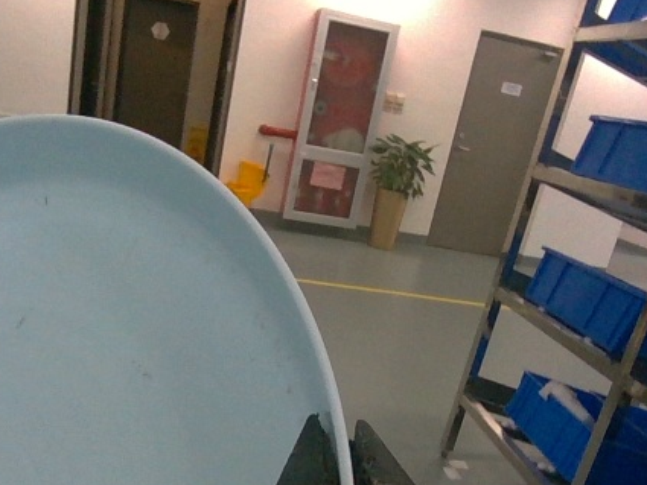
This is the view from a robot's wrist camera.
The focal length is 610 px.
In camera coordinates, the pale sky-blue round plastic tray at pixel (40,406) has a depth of 12.6 cm.
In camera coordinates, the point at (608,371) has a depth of 157.3 cm.
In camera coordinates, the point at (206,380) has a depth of 11.7 cm.
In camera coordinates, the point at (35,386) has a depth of 12.8 cm.
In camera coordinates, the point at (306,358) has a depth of 9.8 cm.
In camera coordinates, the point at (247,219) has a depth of 11.4 cm.
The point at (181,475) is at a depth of 11.2 cm.
